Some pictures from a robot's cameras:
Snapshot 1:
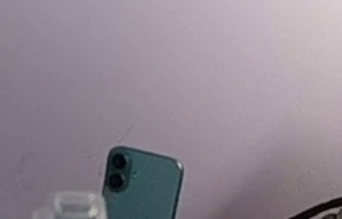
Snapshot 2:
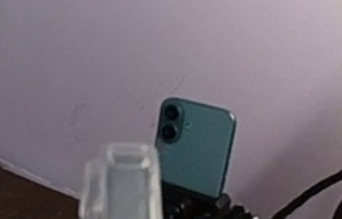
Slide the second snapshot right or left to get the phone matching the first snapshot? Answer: left
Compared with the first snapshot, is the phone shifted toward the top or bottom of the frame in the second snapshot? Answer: top
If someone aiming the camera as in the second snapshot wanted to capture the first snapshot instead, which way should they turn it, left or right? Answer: right
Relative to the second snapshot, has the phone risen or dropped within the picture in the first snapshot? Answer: dropped
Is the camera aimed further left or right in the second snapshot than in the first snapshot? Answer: left
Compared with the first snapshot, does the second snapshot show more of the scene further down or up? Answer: down
